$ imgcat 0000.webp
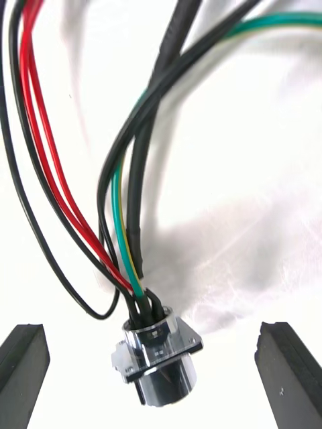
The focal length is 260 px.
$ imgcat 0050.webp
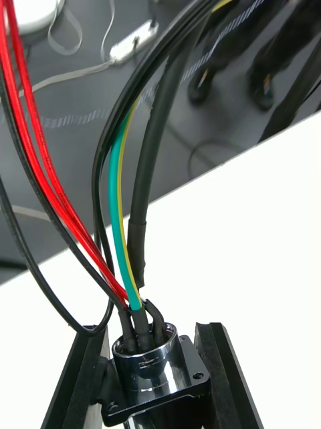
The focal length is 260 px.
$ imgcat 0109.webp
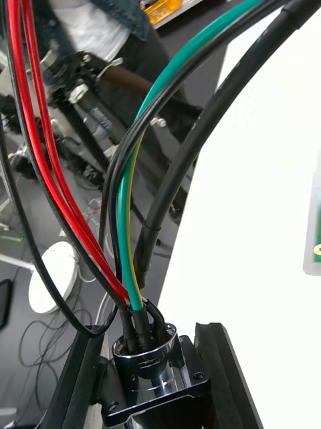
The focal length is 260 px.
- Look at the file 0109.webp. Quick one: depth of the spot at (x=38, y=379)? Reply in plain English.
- Its depth is about 1788 millimetres.
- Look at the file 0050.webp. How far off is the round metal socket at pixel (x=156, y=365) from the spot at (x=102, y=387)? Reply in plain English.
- Estimated: 18 millimetres.
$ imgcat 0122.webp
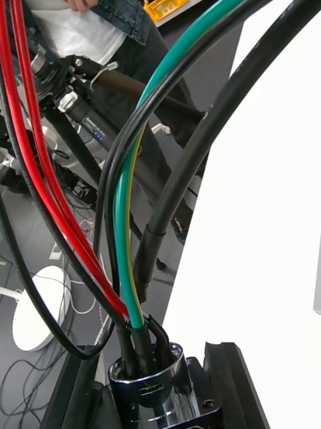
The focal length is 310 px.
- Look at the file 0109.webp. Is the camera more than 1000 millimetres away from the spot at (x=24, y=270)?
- Yes.
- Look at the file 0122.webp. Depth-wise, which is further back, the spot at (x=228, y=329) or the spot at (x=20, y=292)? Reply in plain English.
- The spot at (x=20, y=292) is the farther one.
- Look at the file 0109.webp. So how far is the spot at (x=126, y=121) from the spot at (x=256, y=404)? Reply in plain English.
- I'd say 661 millimetres.
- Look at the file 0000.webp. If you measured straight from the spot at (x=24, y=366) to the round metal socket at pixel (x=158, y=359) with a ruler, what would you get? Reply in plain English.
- The distance is about 42 millimetres.
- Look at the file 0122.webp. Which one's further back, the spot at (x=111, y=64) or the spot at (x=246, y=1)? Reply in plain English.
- The spot at (x=111, y=64) is deeper.
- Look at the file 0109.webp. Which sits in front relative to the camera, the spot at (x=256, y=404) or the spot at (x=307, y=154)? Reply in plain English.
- That would be the spot at (x=256, y=404).
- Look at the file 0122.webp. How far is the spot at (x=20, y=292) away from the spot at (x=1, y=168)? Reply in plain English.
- Best guess: 1716 millimetres.
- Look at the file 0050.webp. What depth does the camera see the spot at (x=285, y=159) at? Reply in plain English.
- Close to 399 millimetres.
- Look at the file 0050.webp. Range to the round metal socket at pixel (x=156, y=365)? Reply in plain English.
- 85 millimetres or so.
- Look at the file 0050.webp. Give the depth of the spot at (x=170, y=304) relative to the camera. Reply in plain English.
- Maybe 321 millimetres.
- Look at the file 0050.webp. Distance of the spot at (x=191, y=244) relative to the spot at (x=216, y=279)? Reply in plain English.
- approx 55 millimetres
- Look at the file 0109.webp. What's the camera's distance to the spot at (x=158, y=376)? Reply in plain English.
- Maybe 88 millimetres.
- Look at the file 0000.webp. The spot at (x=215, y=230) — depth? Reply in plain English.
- It's 98 millimetres away.
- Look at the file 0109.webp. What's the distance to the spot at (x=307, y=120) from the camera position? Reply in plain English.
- Its depth is about 472 millimetres.
